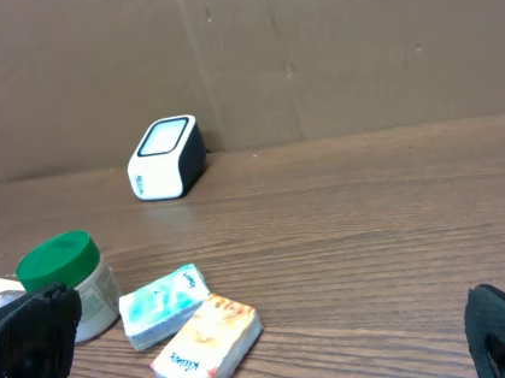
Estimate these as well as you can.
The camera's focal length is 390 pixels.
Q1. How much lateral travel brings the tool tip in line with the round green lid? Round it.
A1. 0.19 m left

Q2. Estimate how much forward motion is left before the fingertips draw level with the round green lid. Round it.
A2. 0.20 m

